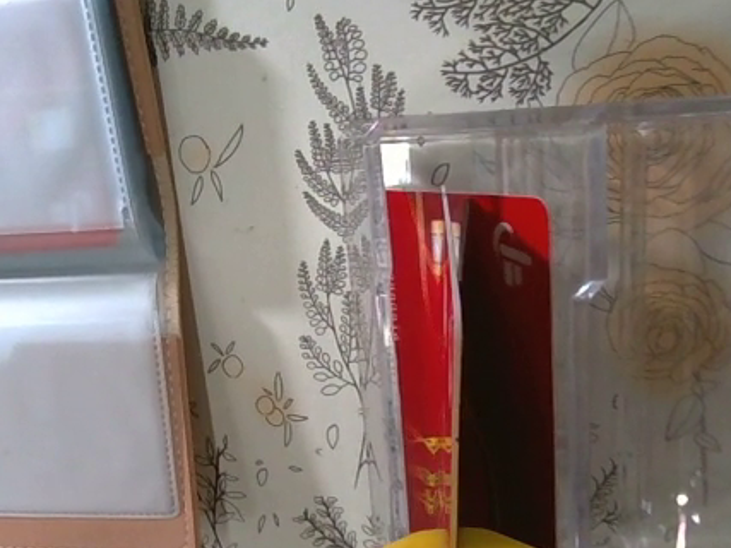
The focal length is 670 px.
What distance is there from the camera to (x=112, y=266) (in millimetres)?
162

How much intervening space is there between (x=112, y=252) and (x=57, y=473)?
0.198 feet

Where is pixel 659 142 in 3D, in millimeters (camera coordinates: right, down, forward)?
(62, -28, 136)

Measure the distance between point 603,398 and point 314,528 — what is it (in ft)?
0.274

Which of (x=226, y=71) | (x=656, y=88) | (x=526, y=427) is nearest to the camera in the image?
(x=526, y=427)

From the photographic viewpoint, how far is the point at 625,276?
0.470 feet

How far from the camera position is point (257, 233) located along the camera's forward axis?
163 mm

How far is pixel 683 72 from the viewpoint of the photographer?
0.132 metres

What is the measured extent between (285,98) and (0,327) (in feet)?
0.293

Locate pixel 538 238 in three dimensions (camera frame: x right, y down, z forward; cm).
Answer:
(2.7, -0.6, 10.4)

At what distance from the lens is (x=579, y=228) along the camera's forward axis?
5.57 inches

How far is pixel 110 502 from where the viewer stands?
17.2cm

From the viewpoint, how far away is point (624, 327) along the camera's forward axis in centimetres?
14.6

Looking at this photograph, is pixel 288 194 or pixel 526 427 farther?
pixel 288 194

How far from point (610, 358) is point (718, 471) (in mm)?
38

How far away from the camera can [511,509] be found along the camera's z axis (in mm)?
108

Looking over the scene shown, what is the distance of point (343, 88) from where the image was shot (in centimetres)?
15.1

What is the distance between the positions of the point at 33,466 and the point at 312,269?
0.289 feet

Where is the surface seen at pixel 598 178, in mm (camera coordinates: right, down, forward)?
(50, -20, 140)

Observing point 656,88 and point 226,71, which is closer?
point 656,88

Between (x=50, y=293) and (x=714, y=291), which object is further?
(x=50, y=293)

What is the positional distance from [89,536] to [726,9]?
0.191 m

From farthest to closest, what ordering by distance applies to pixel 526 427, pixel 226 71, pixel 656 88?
pixel 226 71
pixel 656 88
pixel 526 427
